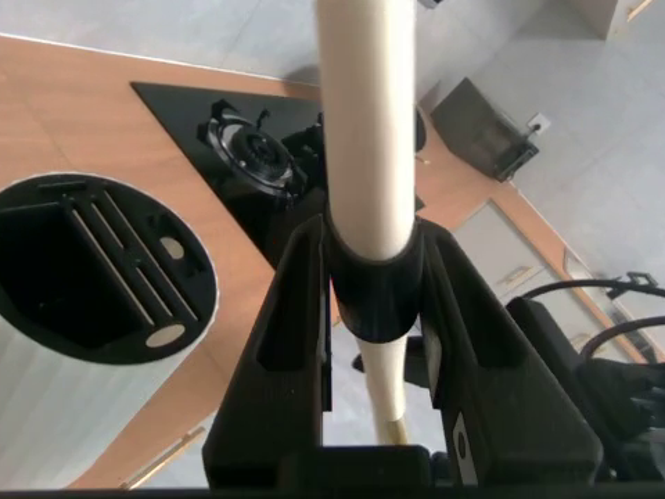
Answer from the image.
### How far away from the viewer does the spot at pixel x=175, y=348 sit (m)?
0.246 m from the camera.

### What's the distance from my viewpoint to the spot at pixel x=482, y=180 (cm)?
Estimated at 176.1 cm.

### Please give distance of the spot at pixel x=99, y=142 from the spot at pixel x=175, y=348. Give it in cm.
About 45.3 cm.

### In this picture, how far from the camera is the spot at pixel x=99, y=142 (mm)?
Depth: 592 mm.

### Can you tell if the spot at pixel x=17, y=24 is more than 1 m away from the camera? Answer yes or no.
No

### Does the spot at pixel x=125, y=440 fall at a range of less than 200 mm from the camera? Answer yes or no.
No

